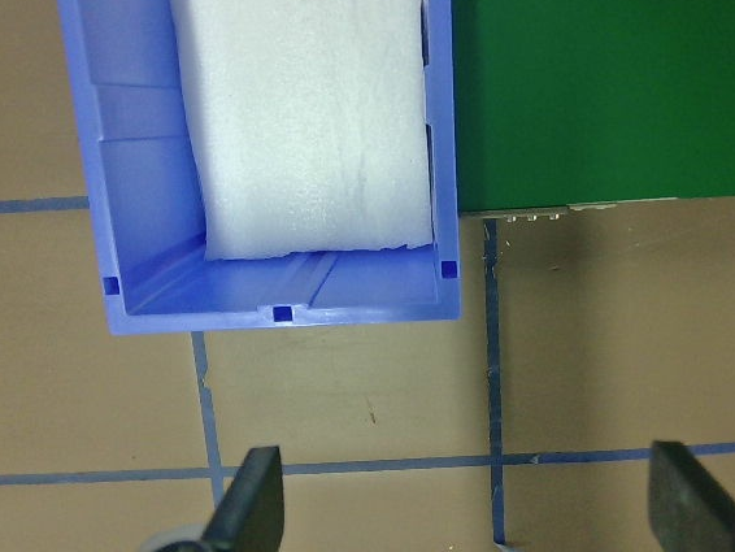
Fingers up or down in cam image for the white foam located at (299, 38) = Up.
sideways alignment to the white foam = Left by 92 mm.
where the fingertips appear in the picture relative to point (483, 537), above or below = Above.
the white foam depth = 409 mm.
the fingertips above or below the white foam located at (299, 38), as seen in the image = Below.
